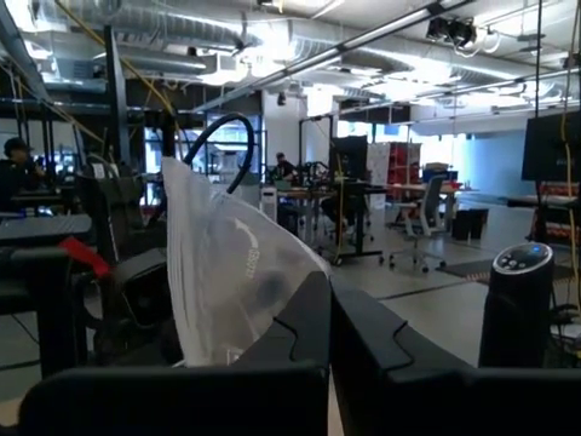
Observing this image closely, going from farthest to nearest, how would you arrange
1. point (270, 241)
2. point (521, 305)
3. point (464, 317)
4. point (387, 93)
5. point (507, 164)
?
point (387, 93) → point (507, 164) → point (464, 317) → point (521, 305) → point (270, 241)

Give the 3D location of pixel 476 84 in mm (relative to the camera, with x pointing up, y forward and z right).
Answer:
(1947, 5722, 2704)

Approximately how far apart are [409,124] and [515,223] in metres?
1.95

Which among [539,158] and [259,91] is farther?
[259,91]

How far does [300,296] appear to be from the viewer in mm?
89

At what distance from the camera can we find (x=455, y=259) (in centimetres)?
487.9

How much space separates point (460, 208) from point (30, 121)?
19.328ft

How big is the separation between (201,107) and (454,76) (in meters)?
3.73

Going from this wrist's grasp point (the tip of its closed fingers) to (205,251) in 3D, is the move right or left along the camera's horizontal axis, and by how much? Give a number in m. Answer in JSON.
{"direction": "left", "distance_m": 0.040}

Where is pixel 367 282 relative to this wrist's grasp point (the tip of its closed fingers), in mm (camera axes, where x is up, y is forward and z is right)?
(-662, 4023, 793)

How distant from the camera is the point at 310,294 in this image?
89mm

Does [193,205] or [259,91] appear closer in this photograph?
[193,205]

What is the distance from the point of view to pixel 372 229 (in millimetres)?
5399

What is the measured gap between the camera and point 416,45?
5.40 meters

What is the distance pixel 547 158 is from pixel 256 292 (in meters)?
2.85

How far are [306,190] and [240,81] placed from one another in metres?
2.12

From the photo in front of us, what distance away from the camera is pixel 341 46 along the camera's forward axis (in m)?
4.51

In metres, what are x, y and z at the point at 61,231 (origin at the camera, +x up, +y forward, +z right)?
(-0.035, 0.976, -0.573)

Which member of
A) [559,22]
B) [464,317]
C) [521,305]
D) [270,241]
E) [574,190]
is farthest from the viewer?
[559,22]

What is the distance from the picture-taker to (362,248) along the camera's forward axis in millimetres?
5154

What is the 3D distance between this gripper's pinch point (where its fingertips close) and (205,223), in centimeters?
5.4

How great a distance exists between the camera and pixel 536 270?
0.88 meters

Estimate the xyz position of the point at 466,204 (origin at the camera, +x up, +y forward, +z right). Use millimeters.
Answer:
(191, 5457, 2441)

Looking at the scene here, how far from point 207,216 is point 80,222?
3.593 ft

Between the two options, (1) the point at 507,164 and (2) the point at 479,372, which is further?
(1) the point at 507,164

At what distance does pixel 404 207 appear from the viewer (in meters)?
4.84

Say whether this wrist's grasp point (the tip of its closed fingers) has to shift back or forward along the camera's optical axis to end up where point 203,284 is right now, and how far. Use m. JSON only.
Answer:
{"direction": "forward", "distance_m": 0.025}
